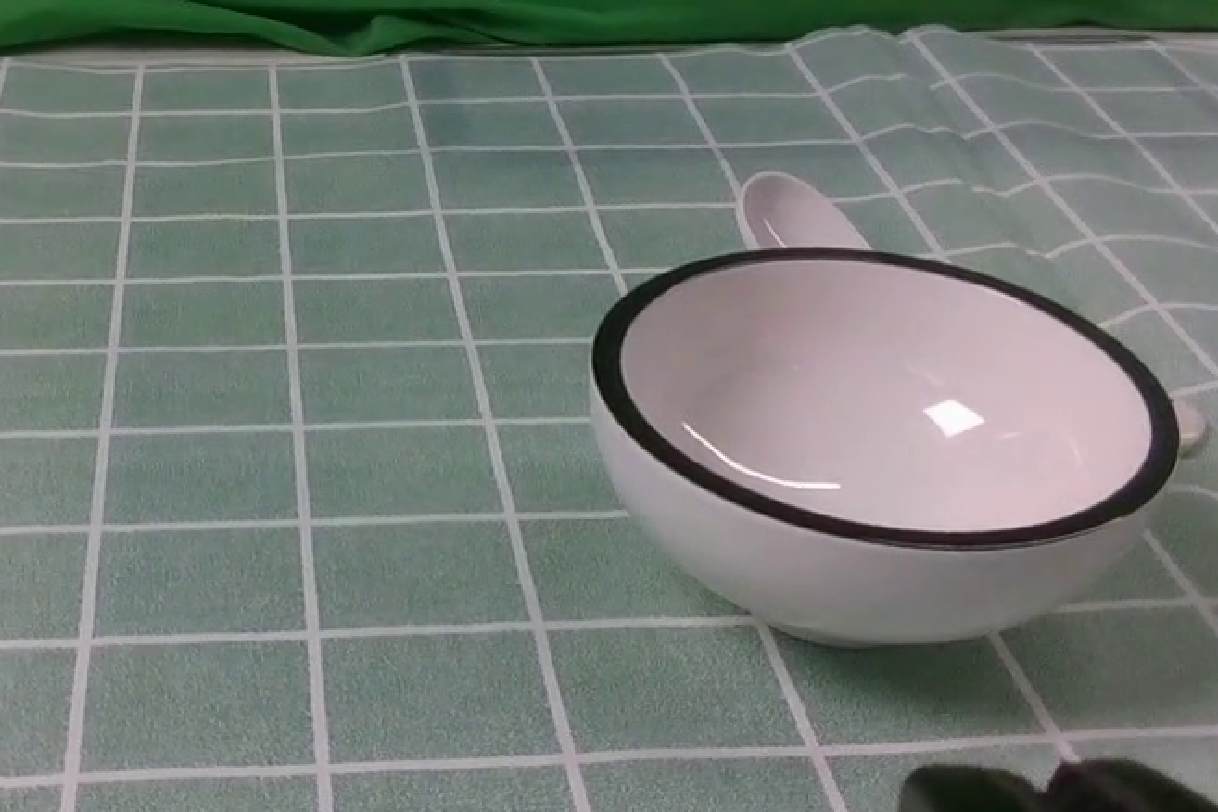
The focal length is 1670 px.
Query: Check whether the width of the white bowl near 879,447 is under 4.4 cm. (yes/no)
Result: No
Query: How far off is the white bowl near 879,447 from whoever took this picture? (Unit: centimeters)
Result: 36.7 cm
